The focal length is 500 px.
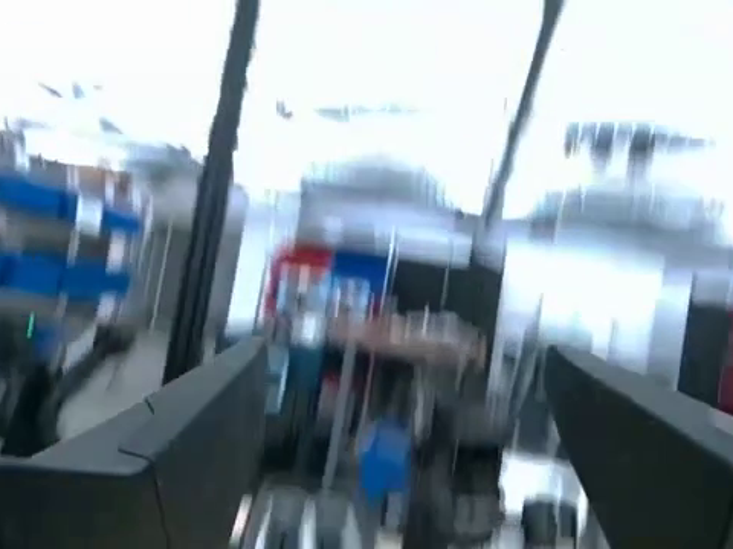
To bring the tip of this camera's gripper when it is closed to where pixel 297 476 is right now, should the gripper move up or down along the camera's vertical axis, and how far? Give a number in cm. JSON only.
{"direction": "down", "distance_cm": 101.1}

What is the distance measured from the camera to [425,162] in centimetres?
380.8

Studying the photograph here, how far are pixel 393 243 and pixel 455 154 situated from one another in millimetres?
858

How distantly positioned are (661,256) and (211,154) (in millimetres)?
4166

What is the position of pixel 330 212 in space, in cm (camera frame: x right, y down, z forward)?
(-30.3, -52.1, 418.8)

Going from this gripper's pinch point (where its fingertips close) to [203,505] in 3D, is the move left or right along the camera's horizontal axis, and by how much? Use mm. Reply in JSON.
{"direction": "left", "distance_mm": 34}

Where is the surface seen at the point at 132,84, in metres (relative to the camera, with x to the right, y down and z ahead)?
(-1.635, -1.326, 3.430)

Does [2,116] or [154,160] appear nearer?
[2,116]

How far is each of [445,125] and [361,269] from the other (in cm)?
133.2

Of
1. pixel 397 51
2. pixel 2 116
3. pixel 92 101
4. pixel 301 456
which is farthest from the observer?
pixel 92 101

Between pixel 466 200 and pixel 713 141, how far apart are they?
5.467 feet

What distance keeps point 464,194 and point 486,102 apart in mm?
1030

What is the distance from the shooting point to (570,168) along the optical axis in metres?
3.452

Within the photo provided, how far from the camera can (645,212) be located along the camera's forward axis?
374.2cm

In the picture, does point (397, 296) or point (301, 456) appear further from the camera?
point (397, 296)

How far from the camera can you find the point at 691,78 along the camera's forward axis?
2624 millimetres

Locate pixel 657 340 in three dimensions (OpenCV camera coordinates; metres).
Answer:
(2.306, 0.527, 3.906)

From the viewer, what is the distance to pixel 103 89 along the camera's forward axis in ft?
11.465

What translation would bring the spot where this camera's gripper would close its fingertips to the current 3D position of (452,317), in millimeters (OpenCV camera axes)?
(668, 323, 3787)

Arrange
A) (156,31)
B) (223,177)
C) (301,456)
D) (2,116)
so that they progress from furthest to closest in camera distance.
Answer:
(2,116)
(156,31)
(301,456)
(223,177)

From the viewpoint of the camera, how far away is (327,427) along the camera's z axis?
2523mm

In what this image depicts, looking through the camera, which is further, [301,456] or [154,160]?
[154,160]

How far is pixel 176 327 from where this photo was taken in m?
0.672

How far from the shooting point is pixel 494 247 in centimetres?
392.7

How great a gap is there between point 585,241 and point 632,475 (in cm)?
425.9

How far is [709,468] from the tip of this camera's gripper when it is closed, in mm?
57

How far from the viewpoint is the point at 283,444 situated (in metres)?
2.532
